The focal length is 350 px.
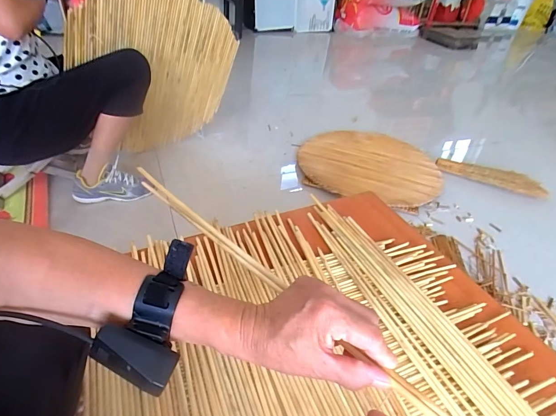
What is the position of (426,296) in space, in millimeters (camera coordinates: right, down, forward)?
(273, 165, 637)

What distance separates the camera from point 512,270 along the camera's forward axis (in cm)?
107.1

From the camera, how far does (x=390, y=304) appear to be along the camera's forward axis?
617 mm

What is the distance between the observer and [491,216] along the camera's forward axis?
1287mm

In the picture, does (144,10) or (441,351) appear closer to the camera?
(441,351)

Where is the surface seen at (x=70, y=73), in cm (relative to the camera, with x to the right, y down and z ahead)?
(-57.1, -36.8, 96.3)

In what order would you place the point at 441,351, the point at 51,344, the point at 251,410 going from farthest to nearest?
the point at 441,351 > the point at 251,410 > the point at 51,344

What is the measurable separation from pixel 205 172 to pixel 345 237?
2.864 feet

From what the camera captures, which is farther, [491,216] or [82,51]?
[491,216]

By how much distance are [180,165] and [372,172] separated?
2.594ft

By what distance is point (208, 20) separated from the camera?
114.5 cm

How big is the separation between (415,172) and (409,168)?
0.115 ft

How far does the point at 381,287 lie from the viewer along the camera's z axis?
64.0 cm

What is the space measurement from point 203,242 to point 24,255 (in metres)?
0.42

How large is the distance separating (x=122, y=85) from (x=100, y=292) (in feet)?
2.94

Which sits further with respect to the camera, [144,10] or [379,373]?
[144,10]

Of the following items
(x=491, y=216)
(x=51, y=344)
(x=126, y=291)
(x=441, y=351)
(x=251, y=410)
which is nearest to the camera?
(x=126, y=291)

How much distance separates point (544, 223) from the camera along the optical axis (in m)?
1.26

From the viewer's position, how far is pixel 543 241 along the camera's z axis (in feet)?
3.88

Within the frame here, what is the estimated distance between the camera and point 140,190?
3.803ft

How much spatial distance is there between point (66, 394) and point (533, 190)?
164.2 centimetres

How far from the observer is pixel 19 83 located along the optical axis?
89.5 centimetres

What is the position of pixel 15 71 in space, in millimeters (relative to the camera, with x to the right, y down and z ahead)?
(-666, -345, 887)
